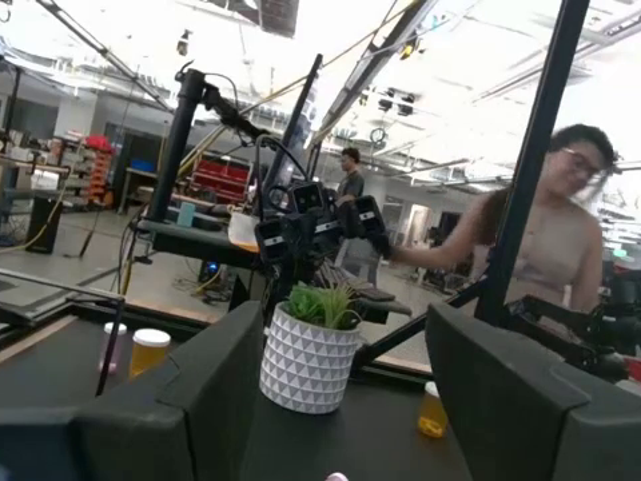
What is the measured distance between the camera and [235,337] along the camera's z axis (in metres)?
0.082

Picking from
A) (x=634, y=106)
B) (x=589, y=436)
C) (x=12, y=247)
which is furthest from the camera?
(x=634, y=106)

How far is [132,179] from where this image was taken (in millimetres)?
4324

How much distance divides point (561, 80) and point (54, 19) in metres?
4.857

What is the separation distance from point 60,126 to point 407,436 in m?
4.895

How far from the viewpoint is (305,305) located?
1.744ft

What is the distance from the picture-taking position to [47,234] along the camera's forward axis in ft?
10.205

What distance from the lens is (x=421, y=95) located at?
456.6cm

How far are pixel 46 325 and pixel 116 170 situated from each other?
4.223 m

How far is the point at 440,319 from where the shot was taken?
98mm

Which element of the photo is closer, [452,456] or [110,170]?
[452,456]

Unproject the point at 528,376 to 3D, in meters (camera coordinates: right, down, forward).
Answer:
(0.032, 0.021, 0.068)

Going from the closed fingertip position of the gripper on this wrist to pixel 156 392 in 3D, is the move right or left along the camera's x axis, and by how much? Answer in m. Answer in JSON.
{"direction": "left", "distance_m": 0.030}

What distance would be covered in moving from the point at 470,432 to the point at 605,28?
4.088 metres

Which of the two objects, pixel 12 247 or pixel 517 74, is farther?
pixel 517 74

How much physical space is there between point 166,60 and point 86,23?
2.654 feet

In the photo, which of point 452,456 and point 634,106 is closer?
point 452,456

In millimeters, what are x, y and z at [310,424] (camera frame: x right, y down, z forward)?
(-11, 201, 470)

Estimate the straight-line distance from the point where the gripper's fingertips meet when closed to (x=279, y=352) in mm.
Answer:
415

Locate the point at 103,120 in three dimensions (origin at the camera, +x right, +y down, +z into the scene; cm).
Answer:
(-222.8, -122.6, 435.2)

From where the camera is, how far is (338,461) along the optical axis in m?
0.423

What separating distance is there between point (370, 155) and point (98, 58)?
293.2 centimetres

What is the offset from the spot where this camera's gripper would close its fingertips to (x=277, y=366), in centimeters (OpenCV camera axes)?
(-5.8, 12.8, 39.4)

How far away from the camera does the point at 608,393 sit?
6.3 cm

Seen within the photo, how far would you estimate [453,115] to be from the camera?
457.0cm

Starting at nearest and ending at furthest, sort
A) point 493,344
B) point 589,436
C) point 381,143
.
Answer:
point 589,436
point 493,344
point 381,143

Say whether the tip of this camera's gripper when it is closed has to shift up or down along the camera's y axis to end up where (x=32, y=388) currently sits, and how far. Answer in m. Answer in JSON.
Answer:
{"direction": "down", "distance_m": 0.115}
